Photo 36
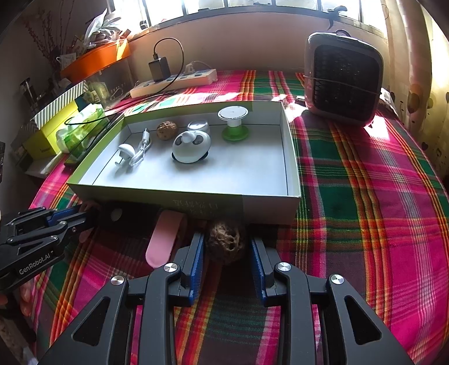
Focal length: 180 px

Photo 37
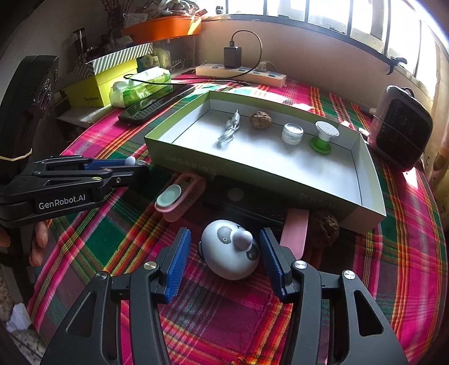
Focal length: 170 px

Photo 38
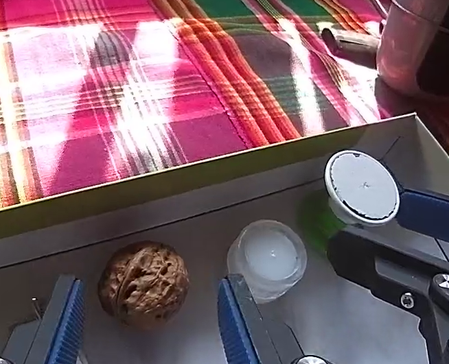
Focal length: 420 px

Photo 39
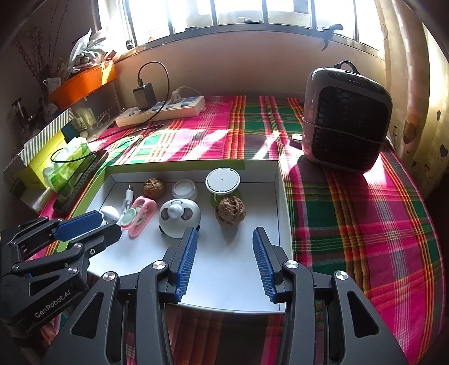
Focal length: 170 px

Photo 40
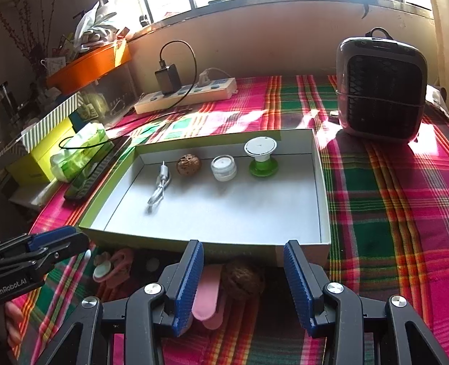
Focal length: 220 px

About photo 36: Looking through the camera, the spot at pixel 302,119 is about 22.8cm away.
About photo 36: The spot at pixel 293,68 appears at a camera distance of 43.2cm.
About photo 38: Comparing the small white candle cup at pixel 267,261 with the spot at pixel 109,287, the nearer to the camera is the spot at pixel 109,287.
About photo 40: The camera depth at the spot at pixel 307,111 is 33.1cm.
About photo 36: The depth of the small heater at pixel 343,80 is 16.7cm.
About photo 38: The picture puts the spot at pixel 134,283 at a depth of 12.0cm.
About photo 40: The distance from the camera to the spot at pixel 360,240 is 15.6cm.
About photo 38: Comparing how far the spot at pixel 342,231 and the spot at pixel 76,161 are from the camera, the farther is the spot at pixel 76,161.
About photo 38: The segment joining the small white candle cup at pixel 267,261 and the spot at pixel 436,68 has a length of 17.8cm.
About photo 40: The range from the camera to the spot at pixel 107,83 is 52.7cm.
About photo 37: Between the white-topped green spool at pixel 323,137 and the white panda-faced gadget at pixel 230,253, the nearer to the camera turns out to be the white panda-faced gadget.
